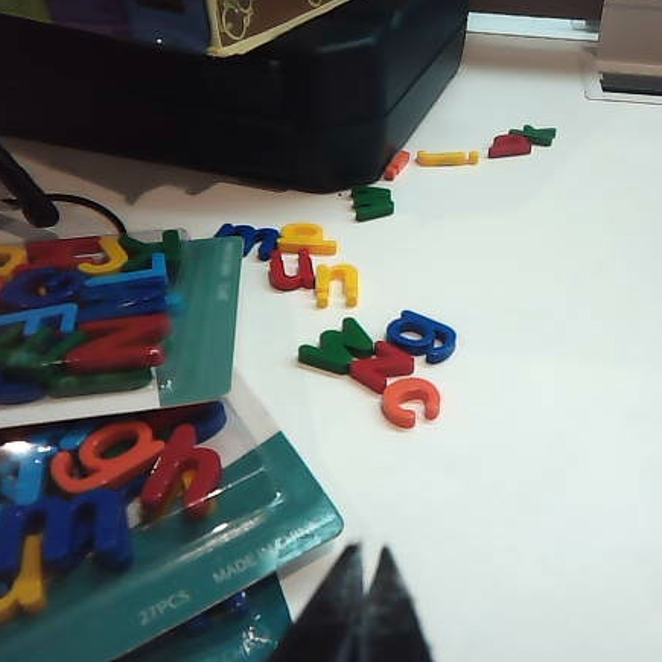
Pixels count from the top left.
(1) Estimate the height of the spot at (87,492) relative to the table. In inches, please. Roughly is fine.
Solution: 1in.
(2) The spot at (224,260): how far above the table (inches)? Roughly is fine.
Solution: 1in.
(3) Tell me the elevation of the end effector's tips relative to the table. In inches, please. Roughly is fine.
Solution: 5in.
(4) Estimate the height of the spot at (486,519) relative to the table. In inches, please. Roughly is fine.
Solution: 0in.
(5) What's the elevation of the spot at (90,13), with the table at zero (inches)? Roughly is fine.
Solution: 4in.
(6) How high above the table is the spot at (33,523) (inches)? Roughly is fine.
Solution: 1in.
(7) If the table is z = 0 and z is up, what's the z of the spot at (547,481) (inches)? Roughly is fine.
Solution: 0in.
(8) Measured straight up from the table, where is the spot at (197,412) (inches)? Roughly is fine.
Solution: 1in.
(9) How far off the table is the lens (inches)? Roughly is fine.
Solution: 8in.
